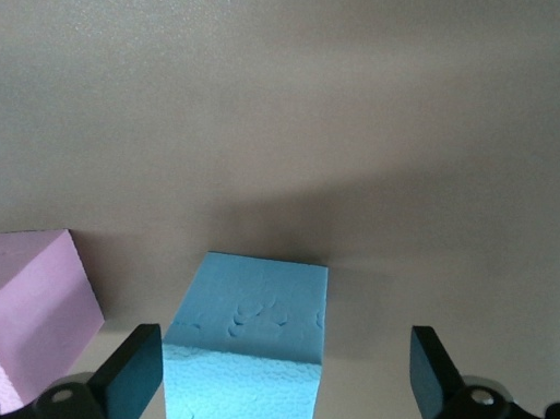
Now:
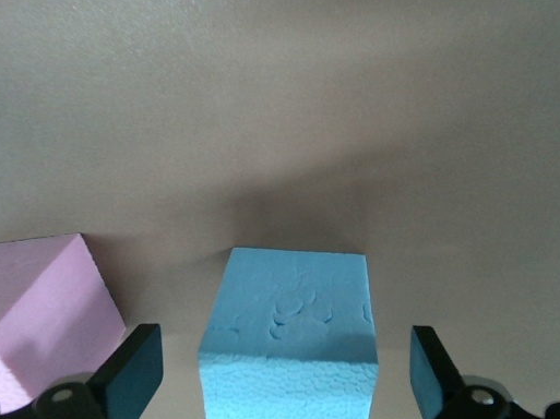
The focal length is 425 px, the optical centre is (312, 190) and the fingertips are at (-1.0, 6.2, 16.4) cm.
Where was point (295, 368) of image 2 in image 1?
[247, 364]
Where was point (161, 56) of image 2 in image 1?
[150, 75]
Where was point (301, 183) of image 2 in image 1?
[272, 198]
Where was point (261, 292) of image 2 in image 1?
[226, 294]
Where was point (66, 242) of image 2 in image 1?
[54, 237]
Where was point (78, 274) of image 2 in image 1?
[63, 266]
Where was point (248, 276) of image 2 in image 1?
[216, 279]
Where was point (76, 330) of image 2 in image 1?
[57, 318]
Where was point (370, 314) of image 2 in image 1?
[322, 321]
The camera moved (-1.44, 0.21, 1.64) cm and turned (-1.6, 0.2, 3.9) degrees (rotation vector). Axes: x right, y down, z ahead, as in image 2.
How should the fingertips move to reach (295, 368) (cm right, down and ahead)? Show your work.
Same point in image 1: (247, 364)
Lens distortion: small
With the camera's turn undone = (247, 364) rotated by (1.6, -0.2, -3.9) degrees = (258, 354)
Disparity in x = 258 − 295 = -37 px
Pixels from centre = 258 − 312 = -54 px
Depth = (focal length × move right − pixels from centre × move ahead) / disparity = (425 × (-1.44) − (-54) × 1.64) / (-37) = (-612 − (-88.56)) / (-37) = -523.44 / (-37) = 14.1 cm
Right of the camera = (x − centre x) × depth / focal length = (295 − 312) × 14.1 / 425 = -0.6 cm
Down from the camera = (y − centre y) × depth / focal length = (368 − 190) × 14.1 / 425 = 5.9 cm
From the fingertips = (right, down, depth) − fingertips = (-0.6, 5.9, 14.1) − (-1.0, 6.2, 16.4) = (0.4, -0.3, -2.3) cm
Between the fingers? yes
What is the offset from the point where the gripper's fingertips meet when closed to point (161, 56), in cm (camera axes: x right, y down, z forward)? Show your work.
Same point in image 1: (150, 75)
Lens distortion: small
With the camera's turn undone = (150, 75) rotated by (1.6, -0.2, -3.9) degrees = (139, 73)
Disparity in x = 139 − 161 = -22 px
Pixels from centre = 139 − 312 = -173 px
Depth = (focal length × move right − pixels from centre × move ahead) / disparity = (425 × (-1.44) − (-173) × 1.64) / (-22) = (-612 − (-283.72)) / (-22) = -328.28 / (-22) = 14.9 cm
Right of the camera = (x − centre x) × depth / focal length = (161 − 312) × 14.9 / 425 = -5.3 cm
Down from the camera = (y − centre y) × depth / focal length = (56 − 190) × 14.9 / 425 = -4.7 cm
From the fingertips = (right, down, depth) − fingertips = (-5.3, -4.7, 14.9) − (-1.0, 6.2, 16.4) = (-4.3, -10.9, -1.5) cm
Between the fingers? no
